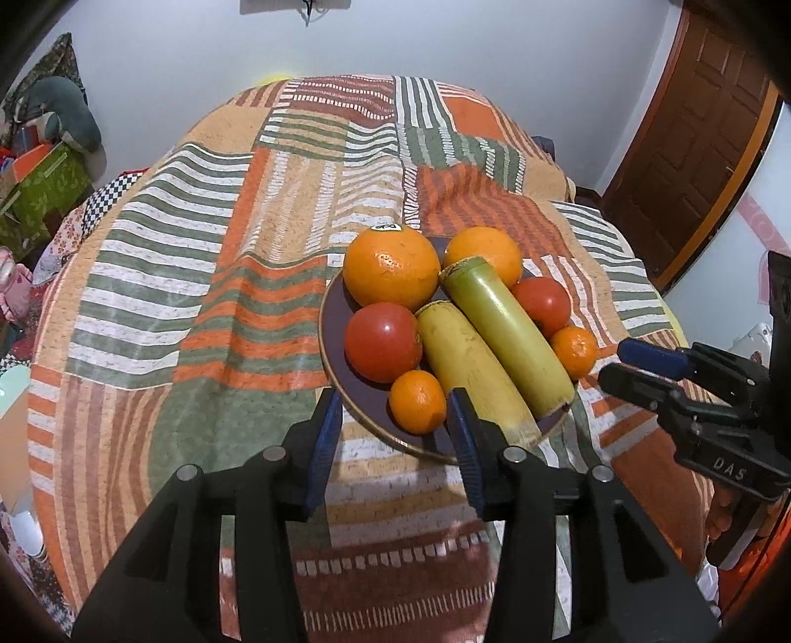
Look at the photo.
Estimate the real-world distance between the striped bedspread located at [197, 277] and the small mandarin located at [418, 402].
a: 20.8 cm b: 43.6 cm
a
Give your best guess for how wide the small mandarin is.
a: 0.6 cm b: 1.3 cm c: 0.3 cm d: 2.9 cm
d
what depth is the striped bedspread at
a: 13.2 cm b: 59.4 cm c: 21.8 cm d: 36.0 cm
c
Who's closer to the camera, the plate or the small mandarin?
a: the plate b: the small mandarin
b
